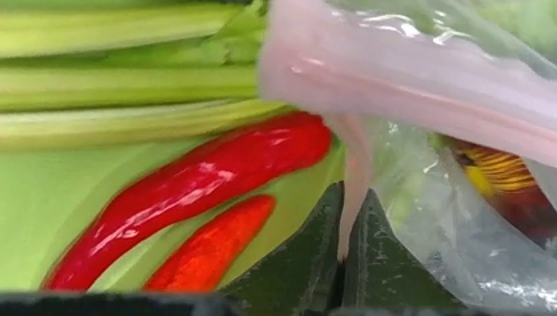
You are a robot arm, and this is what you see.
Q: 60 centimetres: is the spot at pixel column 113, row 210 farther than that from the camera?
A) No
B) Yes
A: A)
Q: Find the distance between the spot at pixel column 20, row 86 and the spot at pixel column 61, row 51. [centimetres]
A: 1.9 centimetres
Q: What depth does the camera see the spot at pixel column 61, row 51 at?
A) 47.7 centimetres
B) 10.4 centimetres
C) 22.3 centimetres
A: C)
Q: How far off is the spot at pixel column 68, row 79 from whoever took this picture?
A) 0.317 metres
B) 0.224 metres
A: B)
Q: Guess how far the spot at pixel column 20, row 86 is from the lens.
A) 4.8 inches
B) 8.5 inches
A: B)
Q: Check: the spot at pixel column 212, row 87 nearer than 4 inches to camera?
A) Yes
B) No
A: B)
